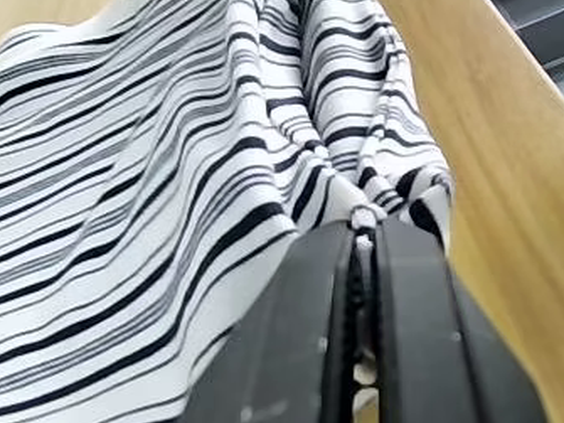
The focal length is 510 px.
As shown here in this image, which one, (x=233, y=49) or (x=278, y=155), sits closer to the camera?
(x=278, y=155)

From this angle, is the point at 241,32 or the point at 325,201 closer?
the point at 325,201

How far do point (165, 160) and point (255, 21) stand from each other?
52 millimetres

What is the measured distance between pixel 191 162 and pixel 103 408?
0.063 metres

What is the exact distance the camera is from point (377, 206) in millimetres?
102

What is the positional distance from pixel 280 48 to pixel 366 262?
9.1cm

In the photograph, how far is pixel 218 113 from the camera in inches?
5.75

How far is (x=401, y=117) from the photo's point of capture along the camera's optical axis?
0.118m

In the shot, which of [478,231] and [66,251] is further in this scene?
[66,251]

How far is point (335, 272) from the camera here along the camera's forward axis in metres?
0.079

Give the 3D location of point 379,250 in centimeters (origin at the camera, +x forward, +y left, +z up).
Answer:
(8.3, -1.6, -0.6)

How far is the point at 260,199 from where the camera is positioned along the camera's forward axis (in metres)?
0.112

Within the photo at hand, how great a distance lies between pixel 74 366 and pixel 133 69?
11.2cm

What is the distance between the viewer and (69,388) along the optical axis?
0.462 ft

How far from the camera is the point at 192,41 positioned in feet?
0.628

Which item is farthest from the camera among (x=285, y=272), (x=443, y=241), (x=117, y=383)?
(x=117, y=383)

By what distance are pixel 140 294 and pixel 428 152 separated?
3.29 inches

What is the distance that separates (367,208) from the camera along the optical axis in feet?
0.330

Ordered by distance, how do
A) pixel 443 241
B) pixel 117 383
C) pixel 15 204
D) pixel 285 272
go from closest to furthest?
pixel 285 272
pixel 443 241
pixel 117 383
pixel 15 204

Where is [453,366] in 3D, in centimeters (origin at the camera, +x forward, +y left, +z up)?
(6.1, -2.1, -1.9)

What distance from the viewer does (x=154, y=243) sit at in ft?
0.473

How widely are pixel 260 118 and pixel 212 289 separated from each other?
45mm

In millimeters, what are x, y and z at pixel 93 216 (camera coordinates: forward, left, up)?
(164, 56, -1)
